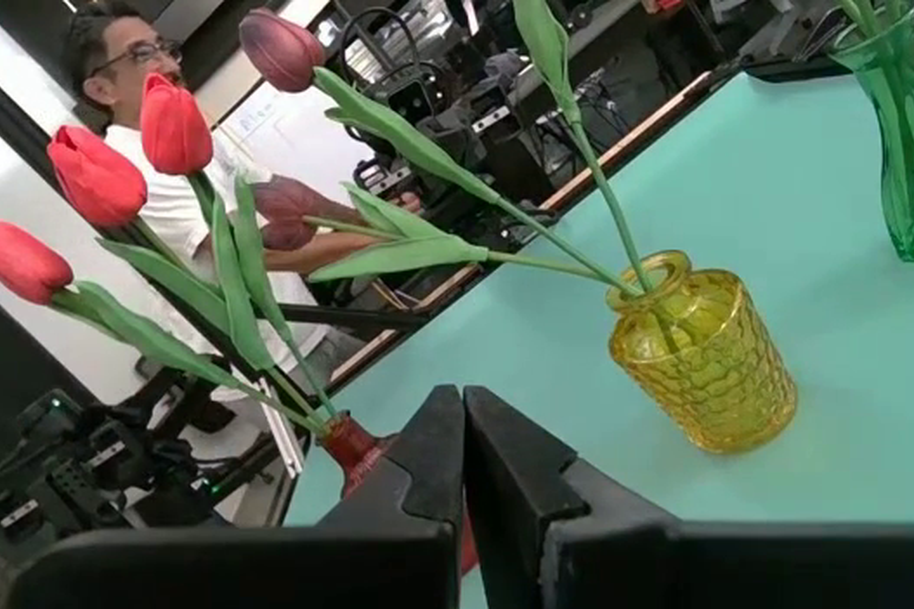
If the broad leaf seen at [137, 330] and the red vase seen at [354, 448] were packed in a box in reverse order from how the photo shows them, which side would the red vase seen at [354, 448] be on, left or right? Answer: left
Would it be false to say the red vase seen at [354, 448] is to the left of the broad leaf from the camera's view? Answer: yes
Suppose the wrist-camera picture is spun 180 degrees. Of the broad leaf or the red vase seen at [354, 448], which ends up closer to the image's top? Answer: the red vase
